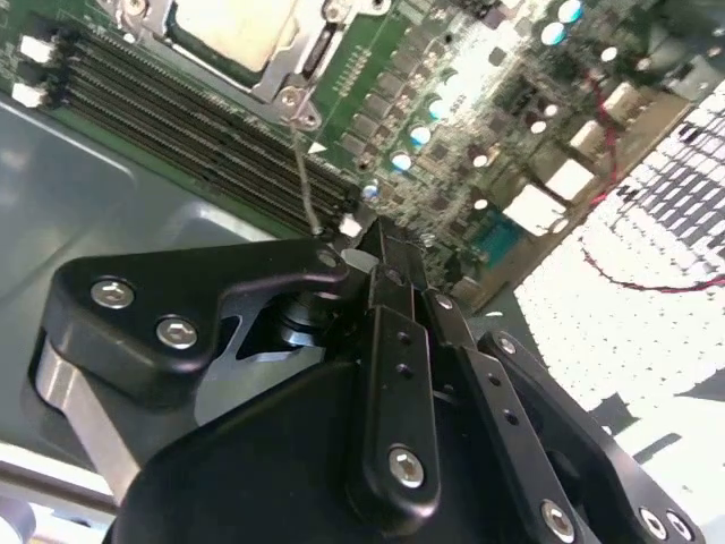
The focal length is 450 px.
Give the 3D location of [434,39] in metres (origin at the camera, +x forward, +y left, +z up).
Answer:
(0.184, -0.031, 0.095)

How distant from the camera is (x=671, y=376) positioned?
12.7cm

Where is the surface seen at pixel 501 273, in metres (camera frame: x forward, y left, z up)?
(0.222, -0.070, -0.002)

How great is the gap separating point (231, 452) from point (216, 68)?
176 mm

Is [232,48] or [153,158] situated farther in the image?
[153,158]

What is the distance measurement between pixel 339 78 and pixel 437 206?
7.8cm

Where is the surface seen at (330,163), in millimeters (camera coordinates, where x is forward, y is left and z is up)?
(217, 14, 51)

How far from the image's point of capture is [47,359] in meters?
0.070

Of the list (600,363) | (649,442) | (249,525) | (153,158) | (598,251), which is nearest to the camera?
(249,525)

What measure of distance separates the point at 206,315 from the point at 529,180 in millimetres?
161

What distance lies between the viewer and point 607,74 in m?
0.185

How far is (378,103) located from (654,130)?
111 mm

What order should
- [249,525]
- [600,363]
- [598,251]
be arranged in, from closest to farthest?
1. [249,525]
2. [600,363]
3. [598,251]

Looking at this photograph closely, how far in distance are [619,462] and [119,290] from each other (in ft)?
0.320

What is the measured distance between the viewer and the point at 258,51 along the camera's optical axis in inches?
7.23

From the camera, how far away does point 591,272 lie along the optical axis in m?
0.172

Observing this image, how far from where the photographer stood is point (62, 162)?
20.7 cm

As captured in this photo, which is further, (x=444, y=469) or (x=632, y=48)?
(x=632, y=48)

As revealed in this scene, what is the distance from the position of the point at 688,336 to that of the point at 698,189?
5.3 cm

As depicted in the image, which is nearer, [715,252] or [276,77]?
[715,252]

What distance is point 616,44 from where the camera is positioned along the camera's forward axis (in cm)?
18.5

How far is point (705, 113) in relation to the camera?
0.159 metres

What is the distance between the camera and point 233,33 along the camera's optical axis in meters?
0.179
